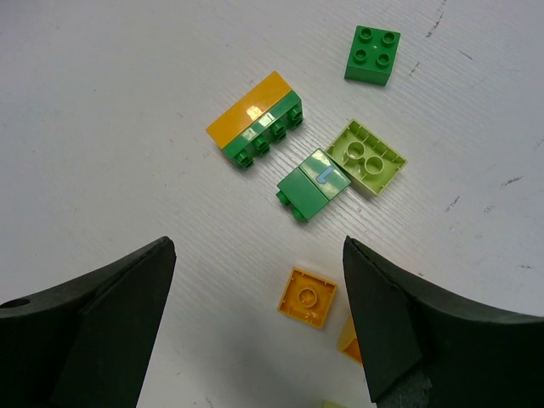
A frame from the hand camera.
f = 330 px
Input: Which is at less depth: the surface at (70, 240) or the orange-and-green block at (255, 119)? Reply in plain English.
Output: Looking at the surface at (70, 240) and the orange-and-green block at (255, 119), the camera sits closer to the orange-and-green block at (255, 119).
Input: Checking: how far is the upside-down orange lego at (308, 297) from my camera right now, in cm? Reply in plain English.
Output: The upside-down orange lego at (308, 297) sits 23.0 centimetres from the camera.
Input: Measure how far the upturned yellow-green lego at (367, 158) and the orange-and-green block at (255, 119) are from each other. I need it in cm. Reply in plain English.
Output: distance from the upturned yellow-green lego at (367, 158) to the orange-and-green block at (255, 119) is roughly 8.1 centimetres
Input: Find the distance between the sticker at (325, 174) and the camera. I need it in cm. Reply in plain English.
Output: Measured from the camera, the sticker at (325, 174) is 21.9 centimetres away.
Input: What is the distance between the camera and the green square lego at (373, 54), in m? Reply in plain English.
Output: Relative to the camera, the green square lego at (373, 54) sits at a depth of 0.236 metres.
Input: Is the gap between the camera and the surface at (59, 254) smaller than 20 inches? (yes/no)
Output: yes
